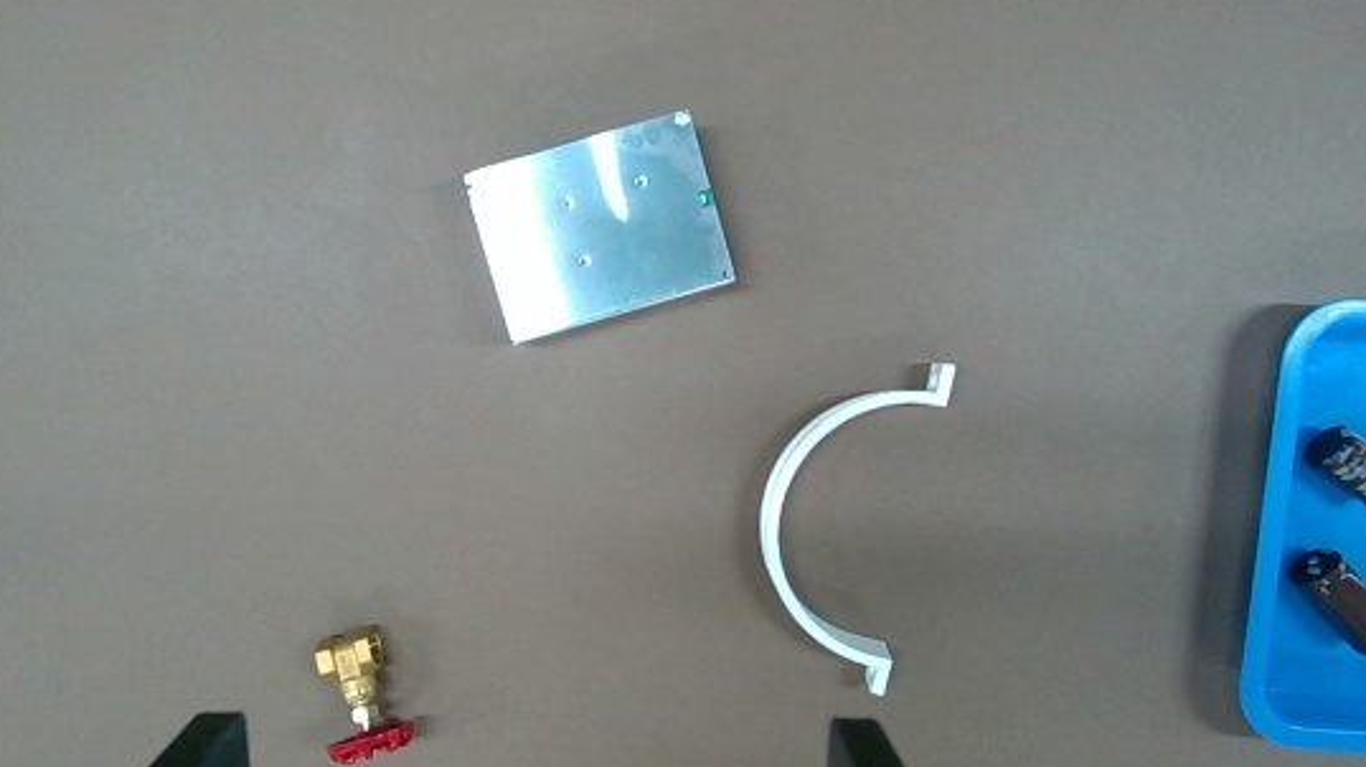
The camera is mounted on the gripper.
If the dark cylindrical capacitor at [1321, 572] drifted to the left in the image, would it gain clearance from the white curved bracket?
No
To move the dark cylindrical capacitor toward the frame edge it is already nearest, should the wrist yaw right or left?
Left
